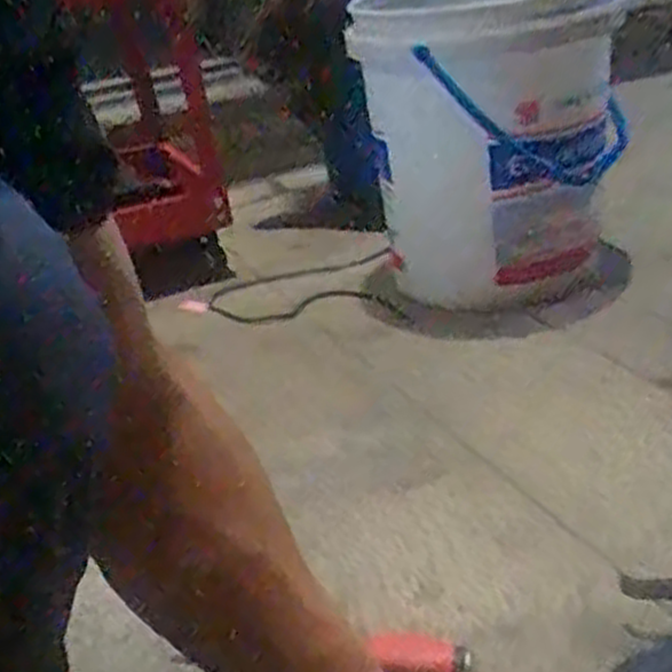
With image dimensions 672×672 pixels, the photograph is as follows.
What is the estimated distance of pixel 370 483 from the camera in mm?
784

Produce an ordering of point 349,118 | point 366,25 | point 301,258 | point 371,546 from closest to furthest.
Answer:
1. point 371,546
2. point 366,25
3. point 349,118
4. point 301,258

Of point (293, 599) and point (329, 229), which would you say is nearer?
point (293, 599)

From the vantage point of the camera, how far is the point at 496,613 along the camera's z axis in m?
0.625

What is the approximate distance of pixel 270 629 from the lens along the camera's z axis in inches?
16.32

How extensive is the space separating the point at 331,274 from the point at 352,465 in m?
0.425

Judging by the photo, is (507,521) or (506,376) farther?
(506,376)

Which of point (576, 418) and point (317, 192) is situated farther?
point (317, 192)

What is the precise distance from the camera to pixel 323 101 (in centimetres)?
130.5

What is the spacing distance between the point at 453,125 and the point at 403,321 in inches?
9.14

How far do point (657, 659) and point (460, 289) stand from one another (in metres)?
0.596

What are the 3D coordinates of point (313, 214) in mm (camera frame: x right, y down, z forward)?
(-35, -185, 1405)

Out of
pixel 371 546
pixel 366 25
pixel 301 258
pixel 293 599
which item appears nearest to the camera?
pixel 293 599

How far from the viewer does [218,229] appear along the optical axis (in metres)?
1.232

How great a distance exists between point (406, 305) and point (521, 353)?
226 millimetres

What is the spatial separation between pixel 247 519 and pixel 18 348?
13.3 cm

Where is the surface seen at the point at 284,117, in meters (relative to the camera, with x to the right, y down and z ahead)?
(-0.078, -0.333, 1.408)

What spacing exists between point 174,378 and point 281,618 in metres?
0.121

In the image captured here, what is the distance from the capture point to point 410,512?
74.4cm

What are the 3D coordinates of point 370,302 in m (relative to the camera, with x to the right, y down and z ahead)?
(0.041, -0.040, 1.093)

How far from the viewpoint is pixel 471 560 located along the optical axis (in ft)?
2.227

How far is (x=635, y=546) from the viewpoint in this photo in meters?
0.665

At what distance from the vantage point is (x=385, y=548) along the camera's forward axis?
2.320 feet
